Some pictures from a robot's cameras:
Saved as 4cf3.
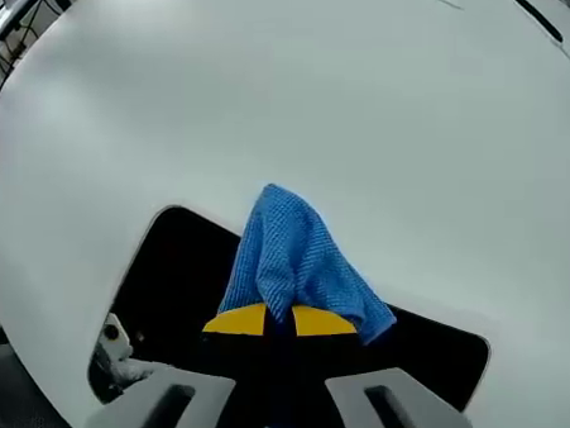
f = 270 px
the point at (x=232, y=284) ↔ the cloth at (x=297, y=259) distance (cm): 3
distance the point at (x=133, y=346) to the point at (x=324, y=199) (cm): 15
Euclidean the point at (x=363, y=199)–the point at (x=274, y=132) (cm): 7
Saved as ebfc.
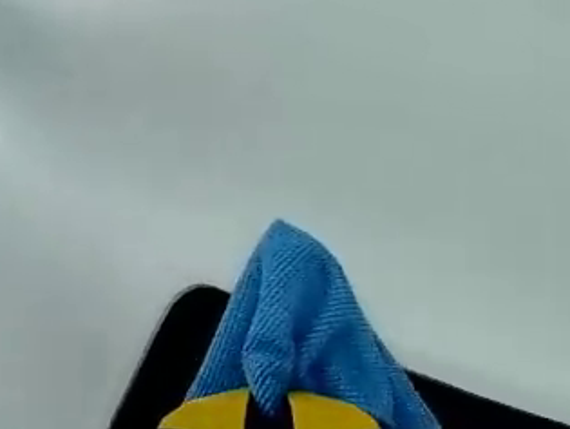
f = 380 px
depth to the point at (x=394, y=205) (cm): 16
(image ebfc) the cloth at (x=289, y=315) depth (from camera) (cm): 11
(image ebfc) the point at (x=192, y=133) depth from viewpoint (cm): 18
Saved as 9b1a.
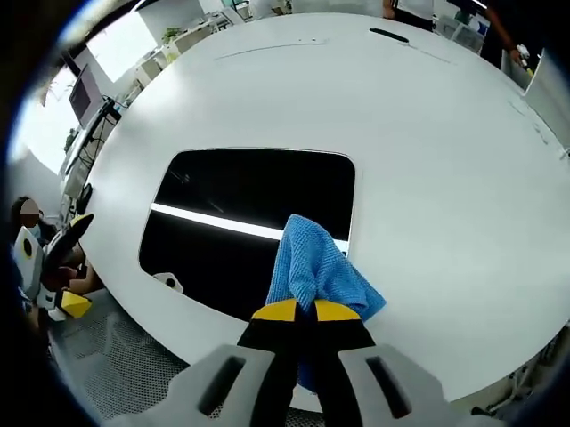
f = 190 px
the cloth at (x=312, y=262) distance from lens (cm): 11
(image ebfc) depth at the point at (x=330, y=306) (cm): 12
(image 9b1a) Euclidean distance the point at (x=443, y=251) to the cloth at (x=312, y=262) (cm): 12
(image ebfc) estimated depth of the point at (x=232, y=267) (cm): 15
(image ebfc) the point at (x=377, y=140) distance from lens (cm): 17
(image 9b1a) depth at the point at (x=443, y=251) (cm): 13
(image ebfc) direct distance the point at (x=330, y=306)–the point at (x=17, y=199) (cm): 18
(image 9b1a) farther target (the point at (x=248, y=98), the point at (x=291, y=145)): point at (x=248, y=98)
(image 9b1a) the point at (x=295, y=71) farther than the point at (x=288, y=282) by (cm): 13
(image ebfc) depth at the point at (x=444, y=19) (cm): 20
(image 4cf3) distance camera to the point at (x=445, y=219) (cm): 14
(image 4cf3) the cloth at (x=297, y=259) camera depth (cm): 12
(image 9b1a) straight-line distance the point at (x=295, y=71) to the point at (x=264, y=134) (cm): 16
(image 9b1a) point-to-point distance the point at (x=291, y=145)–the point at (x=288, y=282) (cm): 13
